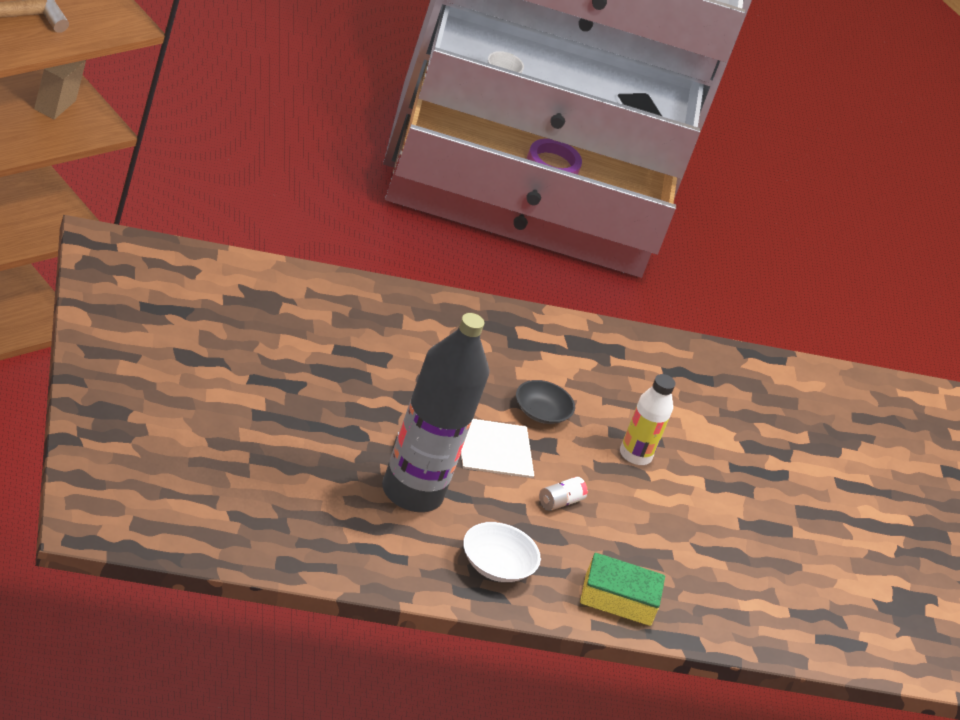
Check whether the distance from the camera to the bowl at column 501, row 552 exceeds 1000 centimetres. (yes/no)
=> No.
Which object, the battery at column 563, row 493 or point column 479, row 281, has more distance to the camera?
=> Point column 479, row 281.
depth of the bottle at column 438, row 419
Measure in cm. Round it.
=> Roughly 486 centimetres.
Tell me the distance from the camera to point column 475, row 464. Measure in cm. Round it.
=> Roughly 506 centimetres.
Checking: how far is the battery at column 563, row 493 from the bowl at column 501, row 552? Measure in cm. Round it.
=> Roughly 14 centimetres.
is the camera less than 1200 centimetres away from point column 654, row 442
(yes/no)
=> Yes.
Check whether the distance from the camera to point column 506, row 454 exceeds 1000 centimetres. (yes/no)
=> No.
Find the distance between point column 646, row 415 and the bottle at column 438, row 419. Measure in cm. Round it.
=> Roughly 39 centimetres.
